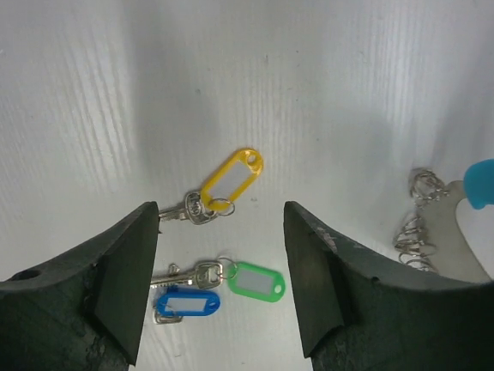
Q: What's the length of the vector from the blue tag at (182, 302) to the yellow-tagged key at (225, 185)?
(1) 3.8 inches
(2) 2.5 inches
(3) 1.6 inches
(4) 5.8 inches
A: (1) 3.8 inches
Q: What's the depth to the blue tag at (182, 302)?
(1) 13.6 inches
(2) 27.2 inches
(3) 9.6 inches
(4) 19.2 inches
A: (3) 9.6 inches
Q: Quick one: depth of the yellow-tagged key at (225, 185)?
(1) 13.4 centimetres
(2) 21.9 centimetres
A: (2) 21.9 centimetres
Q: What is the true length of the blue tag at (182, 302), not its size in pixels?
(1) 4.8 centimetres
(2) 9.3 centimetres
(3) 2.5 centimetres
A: (1) 4.8 centimetres
